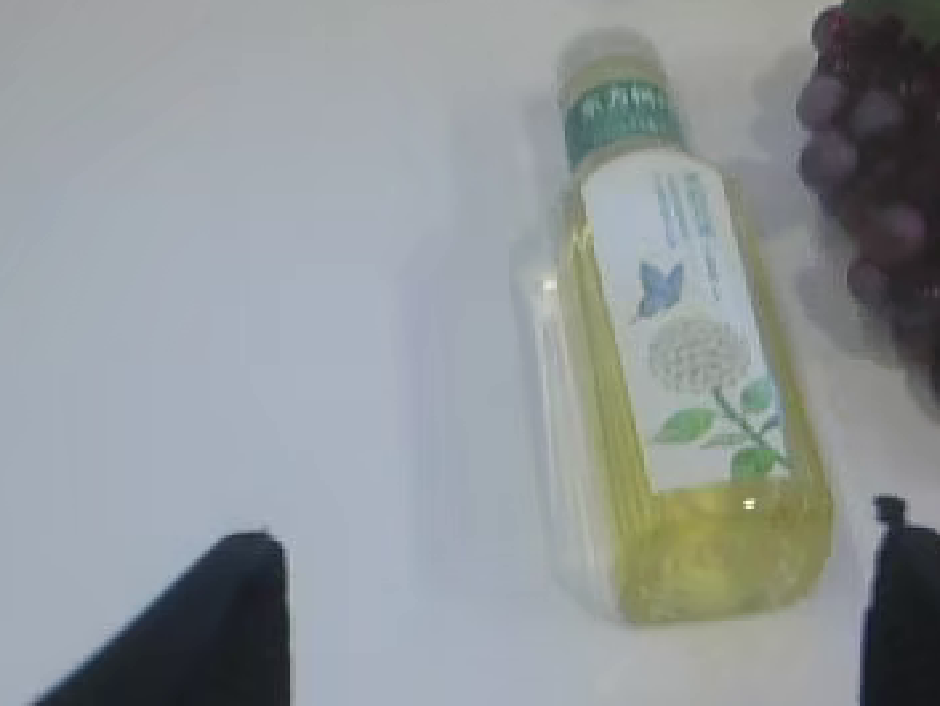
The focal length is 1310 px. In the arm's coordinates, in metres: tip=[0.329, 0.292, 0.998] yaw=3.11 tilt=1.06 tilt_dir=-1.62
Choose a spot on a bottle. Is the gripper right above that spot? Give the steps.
Bottle: at (706, 470)
Going straight down, the gripper lands: below the image
Error right in the image ≈ 0.043 m
Error up in the image ≈ 0.128 m
Image right, in the arm's axes = (cos(yaw), sin(yaw)) = (cos(3.11), sin(3.11)) = (-1.000, 0.032)
Image up, in the arm's axes = (-sin(yaw), cos(yaw)) = (-0.032, -1.000)
Move = error right × image right + error up × image up = 0.043 × (-1.000, 0.032) + 0.128 × (-0.032, -1.000) = (-0.047, -0.127) m
New position = tip + move = (0.329, 0.292) + (-0.047, -0.127) = (0.282, 0.165) m
Length of the move = √((-0.047)² + (-0.127)²) = 0.135 m
Lined up (within 0.02 m)? 0.135 ≥ 0.02, so no
